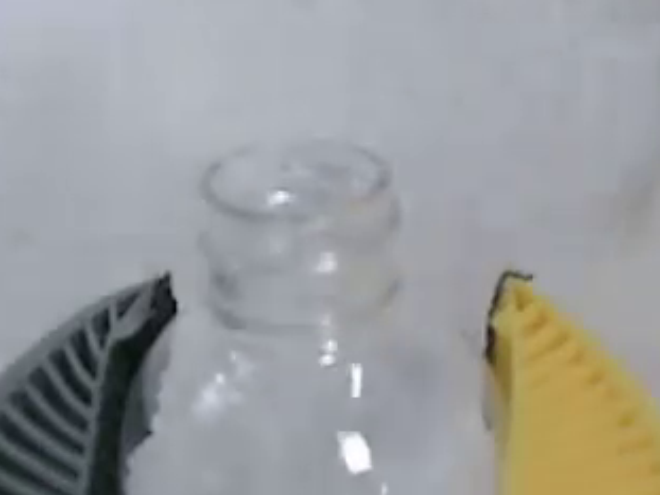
3D distance between the spot at pixel x=236, y=75 and the spot at pixel x=627, y=43: 6 cm.
the spot at pixel x=478, y=289–the spot at pixel x=105, y=368 distance: 6 cm.
the spot at pixel x=504, y=222/the spot at pixel x=109, y=389 closer to camera: The spot at pixel x=109, y=389.
depth reading for the spot at pixel x=627, y=43: 15 cm.
the spot at pixel x=236, y=75 z distance from camera: 15 cm.
the spot at pixel x=448, y=171 observed depth: 16 cm.
the spot at pixel x=105, y=368 depth (from camera): 13 cm.
the spot at pixel x=478, y=289 depth: 16 cm.
